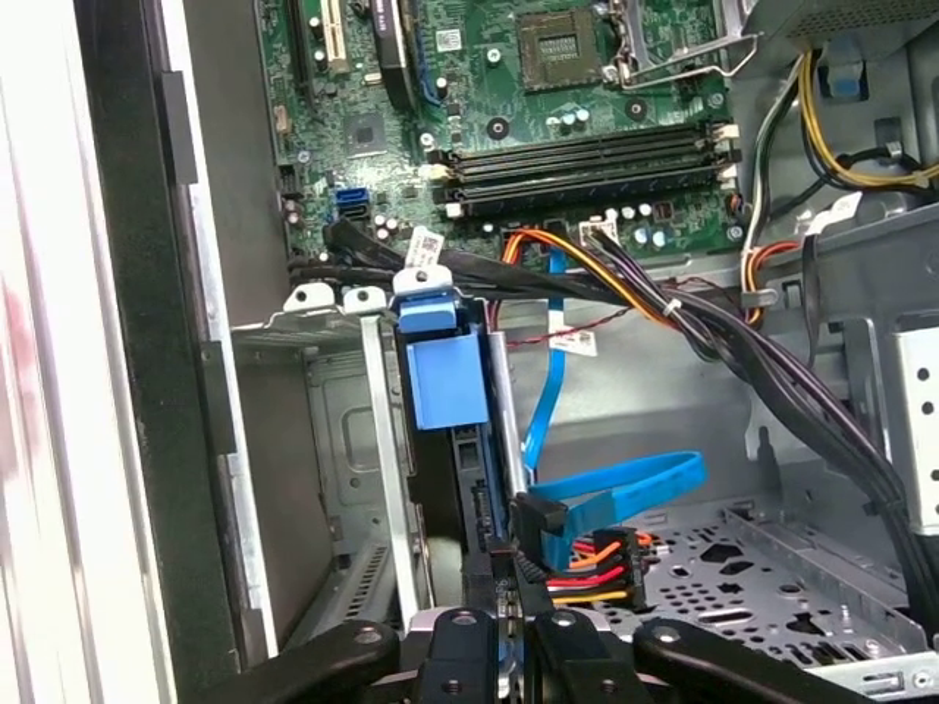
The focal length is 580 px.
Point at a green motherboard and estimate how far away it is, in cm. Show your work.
Pixel: (480, 123)
Endpoints: (273, 130), (714, 126)
Span in the image = sqrt((714 - 273)**2 + (130 - 126)**2) = 441 px
Physical span ~ 23.2 cm
Depth = focal length * physical span / span in the image = 580 * 23.2 / 441 = 30.5 cm
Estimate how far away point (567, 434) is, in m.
0.330
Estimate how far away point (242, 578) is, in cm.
16.2
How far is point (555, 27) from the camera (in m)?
0.311
